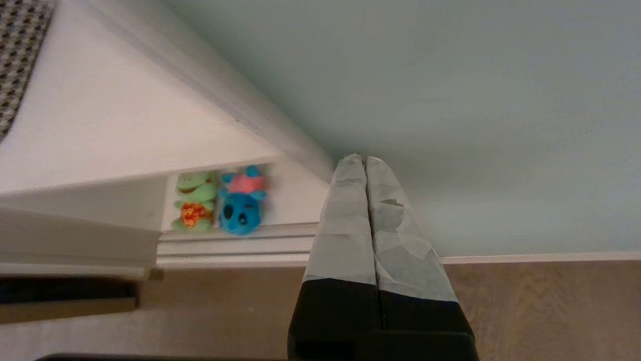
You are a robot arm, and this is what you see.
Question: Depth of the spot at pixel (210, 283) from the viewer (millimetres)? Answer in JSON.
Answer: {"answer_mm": 1029}

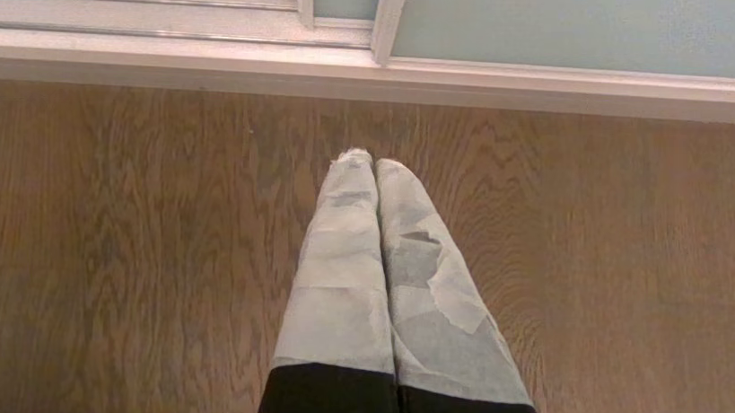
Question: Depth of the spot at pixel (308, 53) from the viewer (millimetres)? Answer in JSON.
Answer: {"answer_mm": 663}

